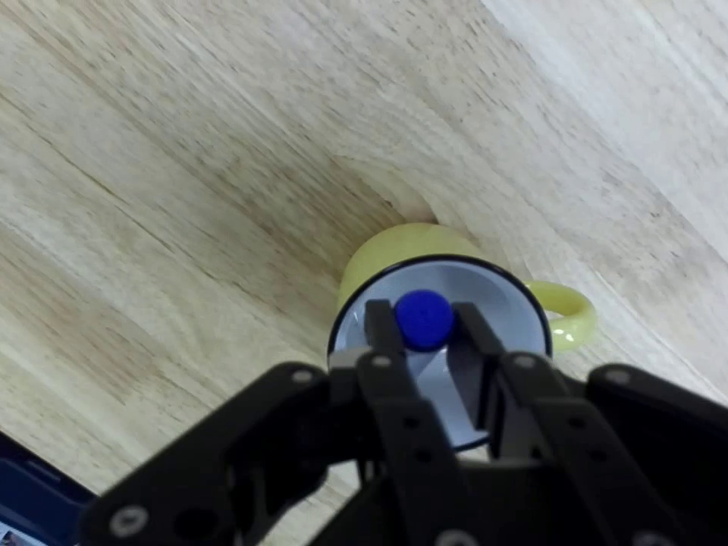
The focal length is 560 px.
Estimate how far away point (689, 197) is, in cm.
30.0
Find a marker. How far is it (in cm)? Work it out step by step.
Location: (424, 319)
Opposite edges: (414, 291), (437, 349)
Apparent span = sqrt((437 - 414)**2 + (349 - 291)**2) = 62 px
Physical span ~ 1.8 cm
Distance = focal length * physical span / apparent span = 560 * 1.8 / 62 = 16.3 cm
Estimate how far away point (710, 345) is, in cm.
32.7
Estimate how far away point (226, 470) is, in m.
0.092
